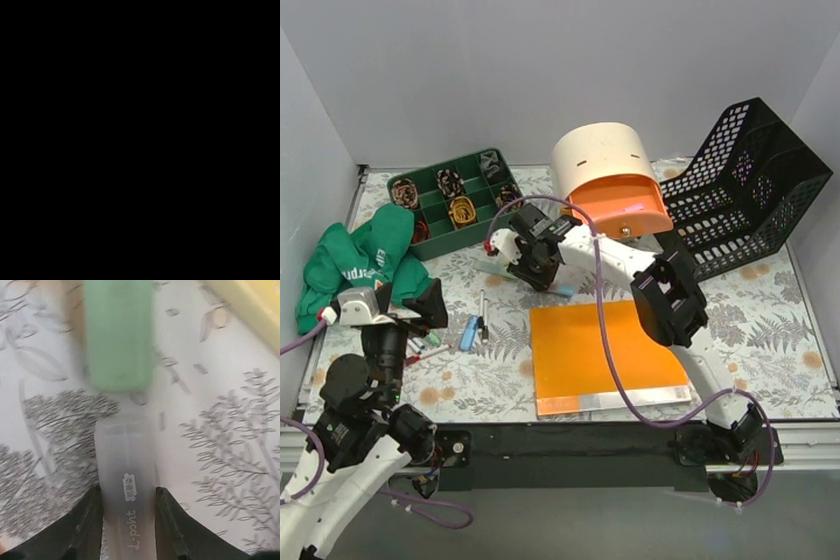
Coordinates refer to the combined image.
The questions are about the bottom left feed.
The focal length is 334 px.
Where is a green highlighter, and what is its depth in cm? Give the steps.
Position in the image: (117, 321)
Edge pixels: (85, 318), (152, 318)
Span in the image = 152 - 85 = 67 px
True span ≈ 2.2 cm
Depth = focal length × true span / span in the image = 334 × 2.2 / 67 = 11.0 cm
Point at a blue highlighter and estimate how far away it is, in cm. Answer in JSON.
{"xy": [128, 525], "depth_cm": 14.5}
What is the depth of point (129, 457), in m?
0.137
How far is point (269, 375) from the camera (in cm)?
13.9
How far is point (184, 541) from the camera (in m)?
0.084
